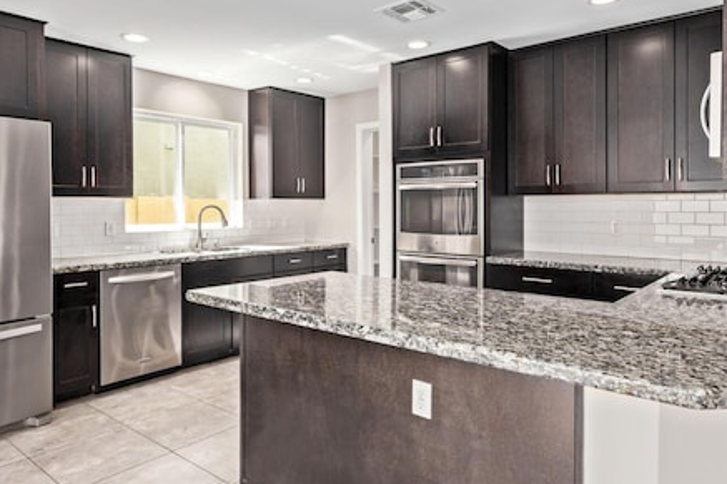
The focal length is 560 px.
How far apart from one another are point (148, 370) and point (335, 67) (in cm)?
273

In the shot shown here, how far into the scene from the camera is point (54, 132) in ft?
12.0

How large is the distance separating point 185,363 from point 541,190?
2.95 meters

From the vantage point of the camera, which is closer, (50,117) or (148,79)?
(50,117)

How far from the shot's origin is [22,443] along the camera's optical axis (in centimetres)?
303

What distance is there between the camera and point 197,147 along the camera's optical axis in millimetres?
5004

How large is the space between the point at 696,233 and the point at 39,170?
13.5 feet

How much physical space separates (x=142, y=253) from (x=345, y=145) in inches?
89.5

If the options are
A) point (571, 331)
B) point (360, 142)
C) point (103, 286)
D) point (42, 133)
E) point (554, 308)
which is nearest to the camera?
point (571, 331)

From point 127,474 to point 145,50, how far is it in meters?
2.85

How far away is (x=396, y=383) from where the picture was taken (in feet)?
6.22

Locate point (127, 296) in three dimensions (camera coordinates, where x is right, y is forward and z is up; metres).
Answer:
(-1.64, 3.83, -0.37)

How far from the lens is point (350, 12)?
3.20 metres

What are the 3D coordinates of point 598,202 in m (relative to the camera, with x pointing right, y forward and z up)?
(1.71, 4.11, 0.30)

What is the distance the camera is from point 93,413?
3.46 m

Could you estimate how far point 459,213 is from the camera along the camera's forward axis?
4065 millimetres

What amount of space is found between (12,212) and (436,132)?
9.30ft

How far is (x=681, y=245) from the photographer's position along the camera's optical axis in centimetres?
380

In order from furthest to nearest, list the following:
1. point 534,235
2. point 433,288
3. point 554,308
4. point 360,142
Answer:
point 360,142 → point 534,235 → point 433,288 → point 554,308

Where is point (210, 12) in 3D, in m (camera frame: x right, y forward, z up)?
(-0.90, 3.15, 1.35)

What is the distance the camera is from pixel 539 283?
12.3 feet

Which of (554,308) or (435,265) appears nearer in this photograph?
(554,308)
